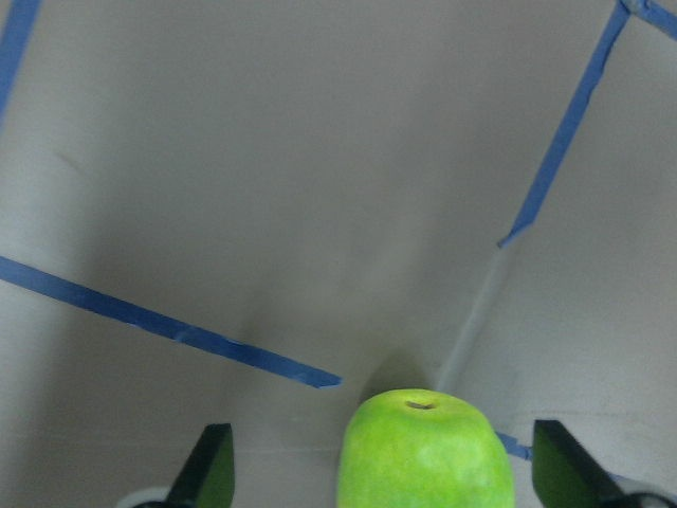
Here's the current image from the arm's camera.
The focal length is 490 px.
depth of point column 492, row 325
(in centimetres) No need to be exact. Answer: 29 centimetres
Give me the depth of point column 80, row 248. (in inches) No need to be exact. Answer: 10 inches
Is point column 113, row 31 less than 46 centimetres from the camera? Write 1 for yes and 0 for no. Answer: 1
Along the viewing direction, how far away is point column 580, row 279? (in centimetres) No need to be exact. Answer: 30 centimetres
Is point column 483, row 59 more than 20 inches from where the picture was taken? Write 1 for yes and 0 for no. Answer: 0
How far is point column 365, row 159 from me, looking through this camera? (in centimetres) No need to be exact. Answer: 26 centimetres
